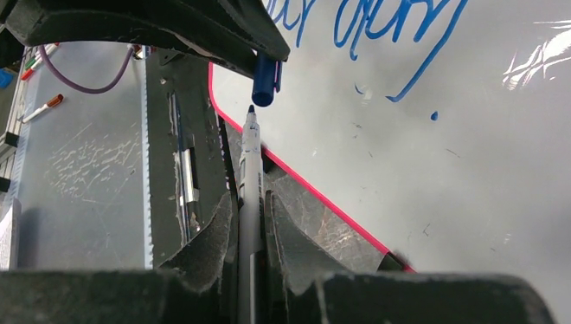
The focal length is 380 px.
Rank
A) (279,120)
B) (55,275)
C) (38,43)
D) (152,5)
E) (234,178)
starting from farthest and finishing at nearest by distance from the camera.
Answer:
(234,178) > (279,120) > (152,5) > (38,43) > (55,275)

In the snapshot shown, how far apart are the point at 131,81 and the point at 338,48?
0.425m

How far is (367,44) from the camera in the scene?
0.222 metres

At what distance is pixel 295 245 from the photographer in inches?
3.56

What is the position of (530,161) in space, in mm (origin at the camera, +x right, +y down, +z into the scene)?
(107, 0, 170)

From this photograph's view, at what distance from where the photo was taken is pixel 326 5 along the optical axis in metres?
0.239

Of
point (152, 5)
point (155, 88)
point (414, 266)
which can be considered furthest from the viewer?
point (155, 88)

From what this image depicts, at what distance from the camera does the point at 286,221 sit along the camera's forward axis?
10.8cm

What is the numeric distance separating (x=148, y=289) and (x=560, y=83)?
17.8 cm

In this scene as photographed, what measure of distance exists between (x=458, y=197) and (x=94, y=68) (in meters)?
0.663

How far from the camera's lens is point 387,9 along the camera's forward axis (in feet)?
0.679

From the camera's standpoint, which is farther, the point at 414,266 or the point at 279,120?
the point at 279,120

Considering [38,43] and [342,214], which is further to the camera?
[342,214]

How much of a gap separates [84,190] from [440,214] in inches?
19.37

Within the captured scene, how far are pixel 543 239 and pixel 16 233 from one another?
669mm

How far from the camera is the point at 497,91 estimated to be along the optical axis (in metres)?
0.174

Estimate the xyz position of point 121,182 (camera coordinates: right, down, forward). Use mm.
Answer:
(-218, 27, 483)

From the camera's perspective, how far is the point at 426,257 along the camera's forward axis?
8.91 inches

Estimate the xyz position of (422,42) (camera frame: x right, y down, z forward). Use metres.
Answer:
(0.070, -0.061, 0.196)

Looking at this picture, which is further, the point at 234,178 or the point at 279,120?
the point at 234,178

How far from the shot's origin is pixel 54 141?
2.091 ft

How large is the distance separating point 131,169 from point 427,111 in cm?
39.4

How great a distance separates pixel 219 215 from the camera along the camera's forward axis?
10.9 centimetres
